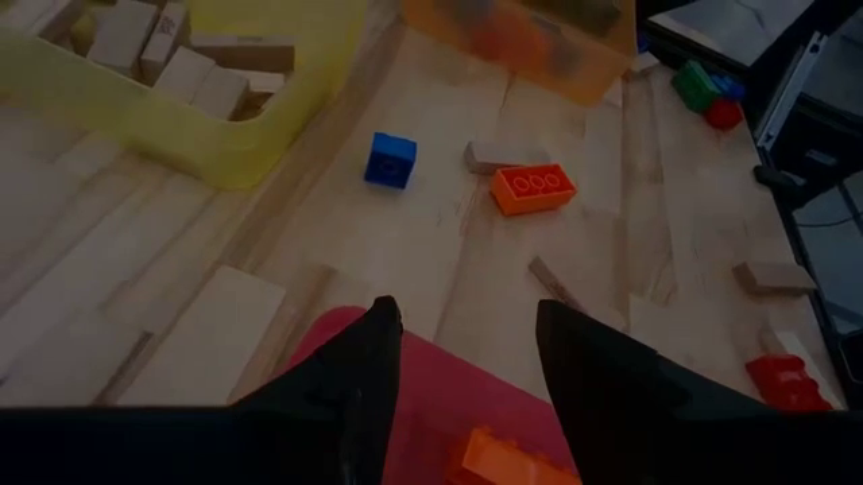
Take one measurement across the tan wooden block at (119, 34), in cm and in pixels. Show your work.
Physical size ≈ 3.1 cm
Edges: (99, 29), (144, 42)
Size in the image = √((144 - 99)² + (42 - 29)²) = 47 px
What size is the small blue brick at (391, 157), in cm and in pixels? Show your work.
Physical size ≈ 3.6 cm
Edges: (385, 184), (397, 137)
Size in the image = √((397 - 385)² + (184 - 137)²) = 49 px
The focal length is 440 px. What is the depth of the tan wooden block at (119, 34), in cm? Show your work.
Depth = focal length × physical size / size in the image = 440 × 3.1 / 47 = 29.0 cm
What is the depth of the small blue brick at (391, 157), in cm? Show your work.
Depth = focal length × physical size / size in the image = 440 × 3.6 / 49 = 32.3 cm
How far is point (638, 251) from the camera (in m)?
0.374
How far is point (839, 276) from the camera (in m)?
1.998
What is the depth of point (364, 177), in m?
0.325
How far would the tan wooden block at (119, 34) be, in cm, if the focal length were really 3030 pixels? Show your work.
Depth = focal length × physical size / size in the image = 3030 × 3.1 / 47 = 199.9 cm
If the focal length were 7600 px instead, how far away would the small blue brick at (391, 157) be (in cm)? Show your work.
Depth = focal length × physical size / size in the image = 7600 × 3.6 / 49 = 558.4 cm
